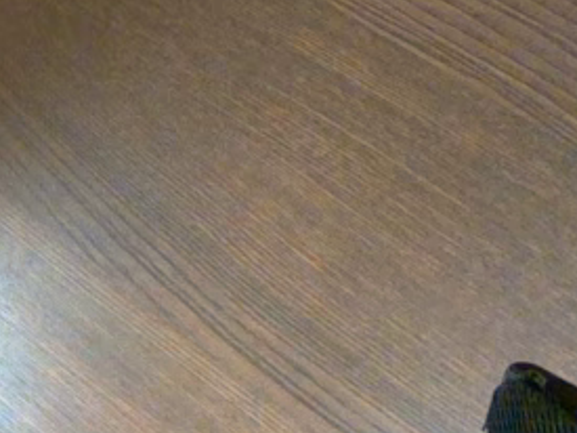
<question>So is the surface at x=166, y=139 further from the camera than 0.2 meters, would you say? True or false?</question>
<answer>True</answer>
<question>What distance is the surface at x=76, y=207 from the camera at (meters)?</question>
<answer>0.346</answer>
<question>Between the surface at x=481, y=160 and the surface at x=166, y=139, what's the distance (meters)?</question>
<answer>0.144</answer>
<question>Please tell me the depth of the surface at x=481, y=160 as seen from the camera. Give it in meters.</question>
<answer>0.311</answer>
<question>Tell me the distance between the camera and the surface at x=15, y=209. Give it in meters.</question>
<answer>0.352</answer>
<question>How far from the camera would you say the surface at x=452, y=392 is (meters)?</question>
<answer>0.329</answer>
